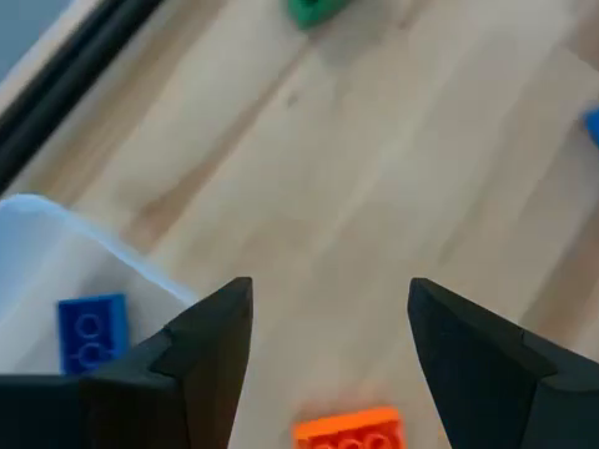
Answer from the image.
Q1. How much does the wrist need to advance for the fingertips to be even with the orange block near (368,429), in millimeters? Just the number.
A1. 89

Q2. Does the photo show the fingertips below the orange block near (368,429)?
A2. no

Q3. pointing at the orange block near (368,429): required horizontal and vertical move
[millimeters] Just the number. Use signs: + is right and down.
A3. [+30, +140]

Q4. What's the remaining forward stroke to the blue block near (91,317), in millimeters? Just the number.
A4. 96

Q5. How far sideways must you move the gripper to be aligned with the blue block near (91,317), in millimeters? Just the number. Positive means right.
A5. -127

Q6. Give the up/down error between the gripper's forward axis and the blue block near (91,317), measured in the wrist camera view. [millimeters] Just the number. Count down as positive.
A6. +68

